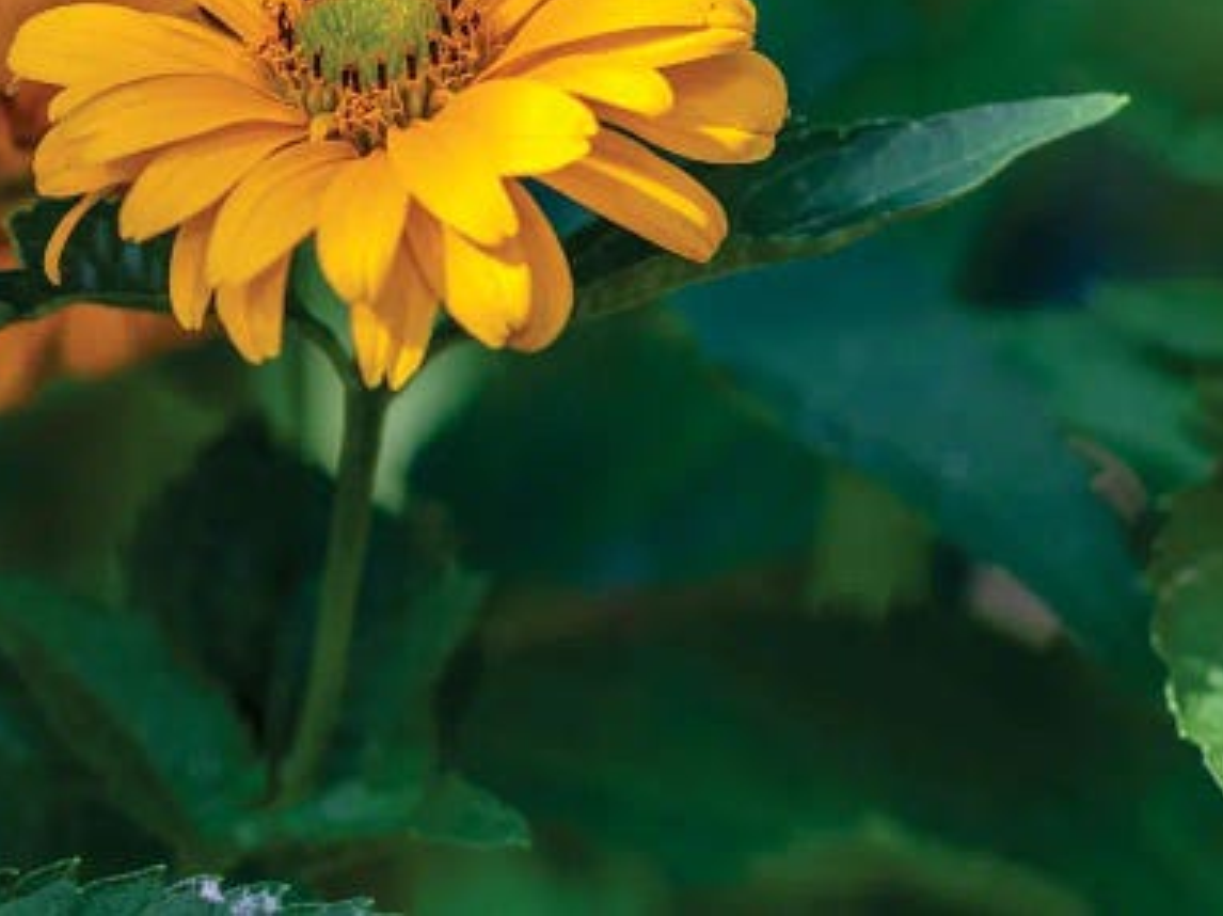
Prompt: the depth at the flower center disc at (372,49)? Roughly is fine. Reply in plain English.
Response: It's roughly 436 mm from the lens.

